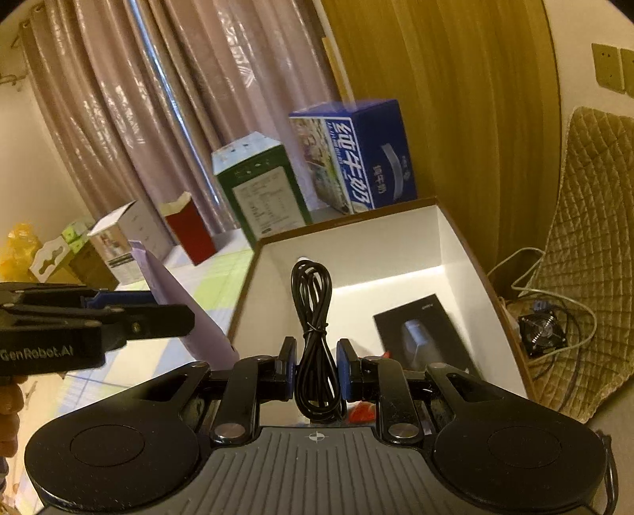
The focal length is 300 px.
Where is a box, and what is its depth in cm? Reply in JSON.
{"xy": [252, 168], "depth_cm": 46.0}
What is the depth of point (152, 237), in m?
0.718
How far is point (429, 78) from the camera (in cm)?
45.7
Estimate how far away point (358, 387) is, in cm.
9.1
